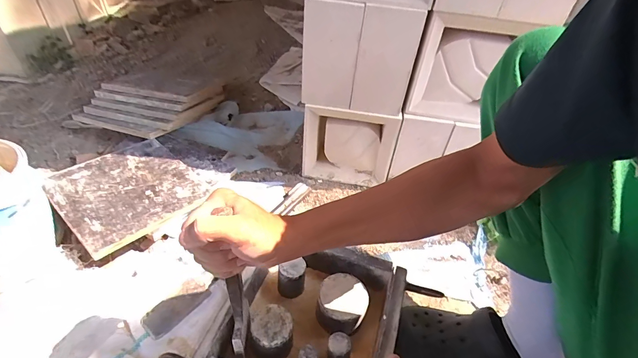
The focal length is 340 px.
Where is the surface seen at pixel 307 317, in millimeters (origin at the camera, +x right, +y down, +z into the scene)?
(-18, 222, 538)

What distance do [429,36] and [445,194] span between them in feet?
1.22

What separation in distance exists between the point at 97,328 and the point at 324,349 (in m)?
0.35

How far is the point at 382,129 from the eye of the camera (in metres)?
0.72

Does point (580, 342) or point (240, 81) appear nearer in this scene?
point (580, 342)

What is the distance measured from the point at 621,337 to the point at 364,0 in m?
0.55

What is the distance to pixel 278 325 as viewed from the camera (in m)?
0.45

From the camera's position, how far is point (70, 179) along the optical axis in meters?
0.66

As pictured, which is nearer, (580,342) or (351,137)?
(580,342)

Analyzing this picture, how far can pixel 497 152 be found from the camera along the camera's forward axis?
340 mm

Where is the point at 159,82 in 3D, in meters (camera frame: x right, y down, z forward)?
(-0.422, -0.256, 0.889)

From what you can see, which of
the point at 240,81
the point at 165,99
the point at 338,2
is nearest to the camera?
the point at 338,2

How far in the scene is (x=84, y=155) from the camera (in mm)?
777

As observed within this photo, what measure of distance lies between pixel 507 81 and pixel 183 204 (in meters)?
0.59

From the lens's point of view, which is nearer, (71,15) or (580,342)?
(580,342)

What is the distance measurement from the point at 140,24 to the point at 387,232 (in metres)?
1.39

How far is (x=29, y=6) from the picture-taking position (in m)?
0.99

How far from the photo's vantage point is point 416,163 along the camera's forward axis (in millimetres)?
752

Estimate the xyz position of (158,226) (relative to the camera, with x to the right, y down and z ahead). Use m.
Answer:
(-0.301, 0.089, 0.630)

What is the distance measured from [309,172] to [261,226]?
519mm

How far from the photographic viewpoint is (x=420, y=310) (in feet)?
1.77

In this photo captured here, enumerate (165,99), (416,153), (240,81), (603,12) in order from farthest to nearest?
(240,81) > (165,99) > (416,153) > (603,12)

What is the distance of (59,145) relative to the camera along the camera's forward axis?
2.682 feet
